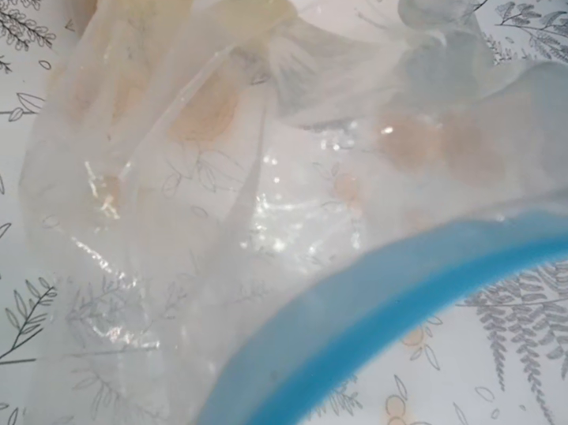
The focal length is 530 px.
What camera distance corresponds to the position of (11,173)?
0.170 metres

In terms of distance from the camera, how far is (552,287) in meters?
0.286

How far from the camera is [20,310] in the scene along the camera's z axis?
0.162 m

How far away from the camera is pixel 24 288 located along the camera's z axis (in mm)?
164

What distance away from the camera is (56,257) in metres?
0.171

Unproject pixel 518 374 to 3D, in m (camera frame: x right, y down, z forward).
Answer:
(0.098, 0.065, 0.260)

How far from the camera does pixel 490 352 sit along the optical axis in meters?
0.256

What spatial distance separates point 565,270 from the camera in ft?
0.965

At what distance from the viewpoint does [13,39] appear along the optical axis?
0.595 ft

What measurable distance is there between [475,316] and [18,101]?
21.0cm

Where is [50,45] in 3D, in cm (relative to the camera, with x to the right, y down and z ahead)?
(-8.9, -6.0, 18.8)

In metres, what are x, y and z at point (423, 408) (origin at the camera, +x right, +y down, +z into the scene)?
(0.052, 0.071, 0.230)

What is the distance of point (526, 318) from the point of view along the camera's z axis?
27.2 centimetres
